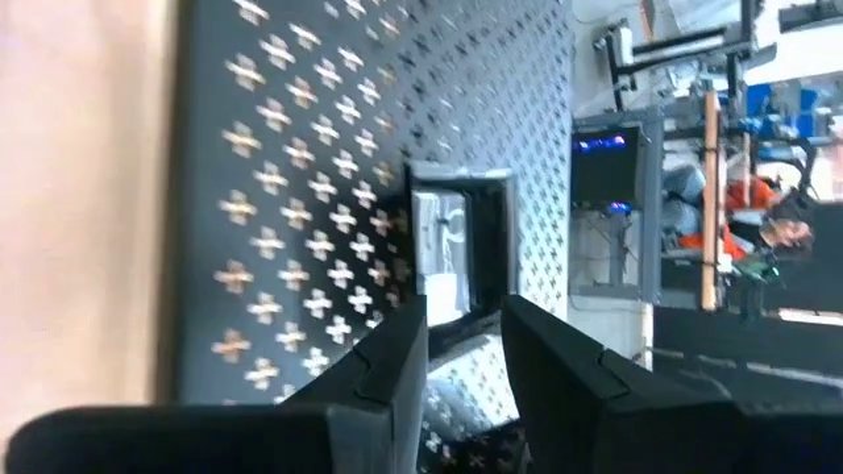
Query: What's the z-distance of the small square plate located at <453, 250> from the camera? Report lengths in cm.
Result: The scene depth at the small square plate located at <453, 250> is 15.5 centimeters.
